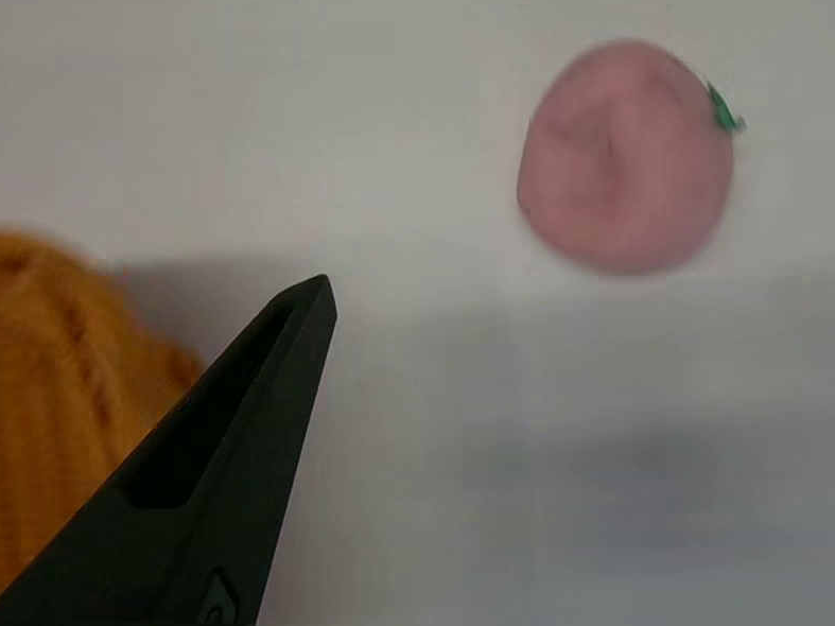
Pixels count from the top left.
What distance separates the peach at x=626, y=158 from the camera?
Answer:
24.7 centimeters
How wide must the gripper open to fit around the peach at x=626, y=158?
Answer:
7.9 centimeters
